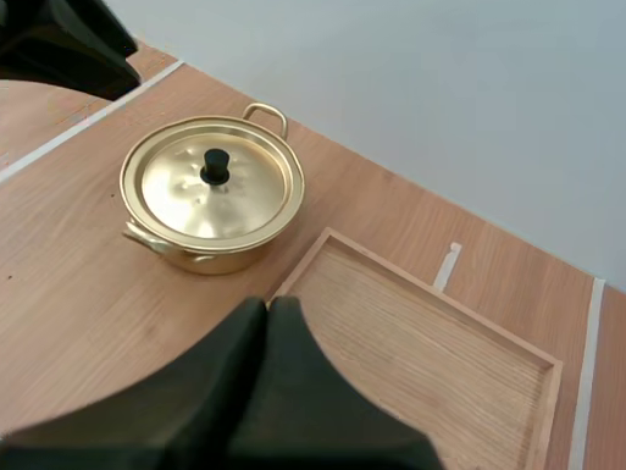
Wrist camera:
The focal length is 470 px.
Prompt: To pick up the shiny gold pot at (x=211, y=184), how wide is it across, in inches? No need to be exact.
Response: 6 inches

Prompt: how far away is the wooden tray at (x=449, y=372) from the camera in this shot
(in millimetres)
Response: 427 millimetres

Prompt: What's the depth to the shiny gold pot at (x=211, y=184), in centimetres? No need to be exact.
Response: 43 centimetres

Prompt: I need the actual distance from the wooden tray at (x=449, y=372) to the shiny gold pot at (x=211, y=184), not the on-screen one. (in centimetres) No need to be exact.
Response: 28 centimetres

